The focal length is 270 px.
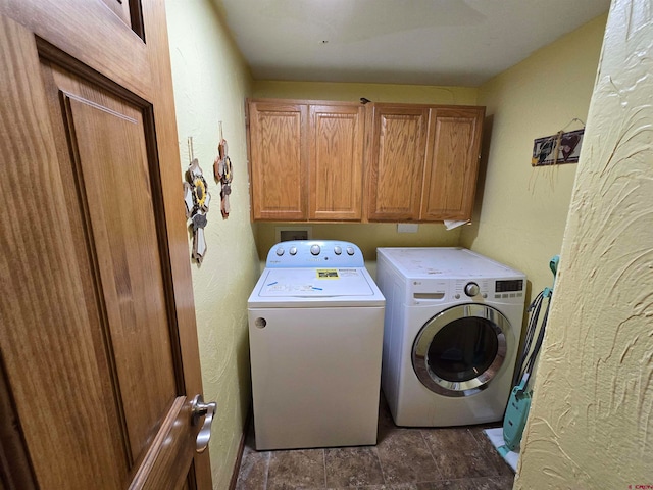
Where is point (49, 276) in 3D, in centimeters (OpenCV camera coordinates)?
(-29, 3, 29)

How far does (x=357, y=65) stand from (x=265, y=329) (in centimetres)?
164

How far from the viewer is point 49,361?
28 cm

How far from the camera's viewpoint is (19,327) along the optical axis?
25 centimetres

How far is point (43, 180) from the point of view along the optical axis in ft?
0.93

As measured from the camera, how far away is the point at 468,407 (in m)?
1.66

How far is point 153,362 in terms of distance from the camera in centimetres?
49

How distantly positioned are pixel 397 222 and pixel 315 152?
72 centimetres

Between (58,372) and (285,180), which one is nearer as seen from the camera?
(58,372)

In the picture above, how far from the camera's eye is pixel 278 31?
132 cm

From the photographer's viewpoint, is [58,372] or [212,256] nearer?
[58,372]

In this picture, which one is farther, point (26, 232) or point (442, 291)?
point (442, 291)

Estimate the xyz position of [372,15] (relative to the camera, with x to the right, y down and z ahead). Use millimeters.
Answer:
(204, -1008, 1197)

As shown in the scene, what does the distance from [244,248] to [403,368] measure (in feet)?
3.83

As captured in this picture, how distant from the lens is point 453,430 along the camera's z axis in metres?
1.70

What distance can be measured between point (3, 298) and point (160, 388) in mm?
357

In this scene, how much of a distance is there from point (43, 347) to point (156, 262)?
24 cm

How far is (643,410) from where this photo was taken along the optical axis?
42 centimetres

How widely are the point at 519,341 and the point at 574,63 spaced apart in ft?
4.83

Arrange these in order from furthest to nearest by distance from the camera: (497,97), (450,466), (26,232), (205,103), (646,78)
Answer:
(497,97) > (450,466) > (205,103) > (646,78) > (26,232)

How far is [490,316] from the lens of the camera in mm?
1528

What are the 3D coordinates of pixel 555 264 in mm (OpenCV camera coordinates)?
(1063, 92, 1263)

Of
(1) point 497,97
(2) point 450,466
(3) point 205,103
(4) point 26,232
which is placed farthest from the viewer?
(1) point 497,97
